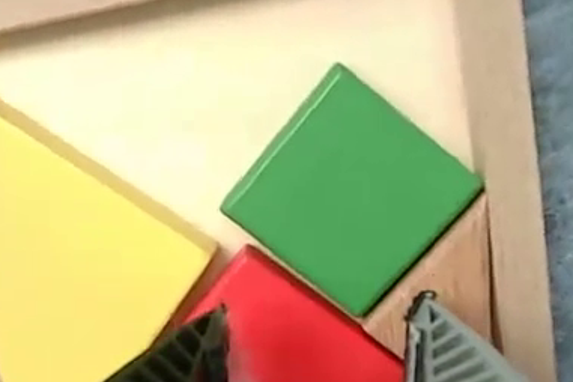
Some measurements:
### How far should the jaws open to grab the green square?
35 millimeters.

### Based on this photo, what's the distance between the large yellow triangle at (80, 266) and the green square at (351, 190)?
54 millimeters.

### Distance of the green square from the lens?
126 millimeters.

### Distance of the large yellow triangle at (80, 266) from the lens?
131 millimeters.

